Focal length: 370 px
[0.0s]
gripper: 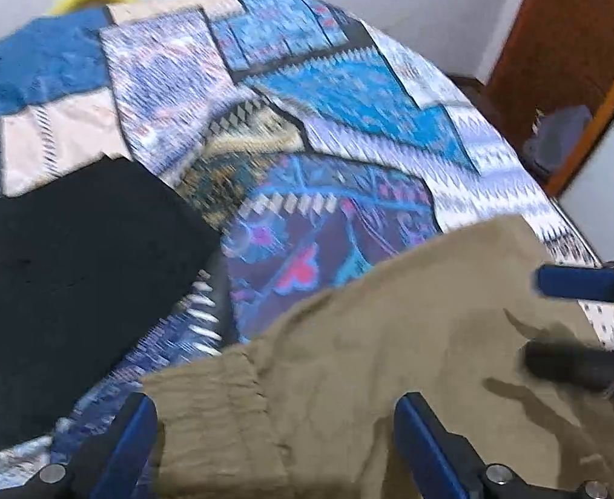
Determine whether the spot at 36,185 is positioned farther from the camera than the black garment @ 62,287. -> yep
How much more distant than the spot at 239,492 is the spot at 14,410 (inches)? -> 3.0 inches
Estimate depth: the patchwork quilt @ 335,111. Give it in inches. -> 13.0 inches
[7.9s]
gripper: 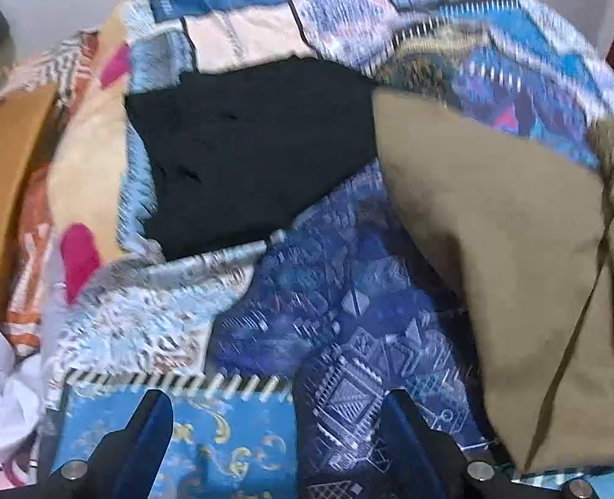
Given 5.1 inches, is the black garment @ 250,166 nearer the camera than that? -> nope
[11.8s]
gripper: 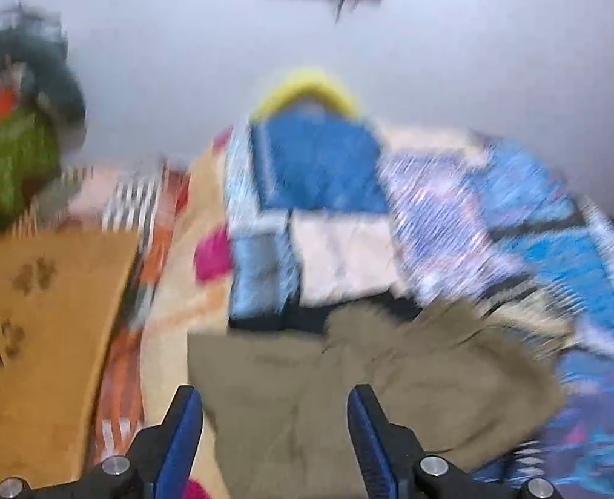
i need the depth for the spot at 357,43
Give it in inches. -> 47.5 inches
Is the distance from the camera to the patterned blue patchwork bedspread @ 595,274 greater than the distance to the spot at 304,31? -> nope
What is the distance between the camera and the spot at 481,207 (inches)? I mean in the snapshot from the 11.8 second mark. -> 24.0 inches
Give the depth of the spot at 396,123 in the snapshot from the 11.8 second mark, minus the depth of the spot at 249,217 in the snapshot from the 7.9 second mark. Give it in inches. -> 44.6 inches
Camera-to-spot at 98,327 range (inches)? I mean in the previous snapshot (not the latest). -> 8.9 inches
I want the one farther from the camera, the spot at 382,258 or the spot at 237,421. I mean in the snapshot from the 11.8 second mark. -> the spot at 382,258
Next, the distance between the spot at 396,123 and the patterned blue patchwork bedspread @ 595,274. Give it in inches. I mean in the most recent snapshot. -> 42.0 inches
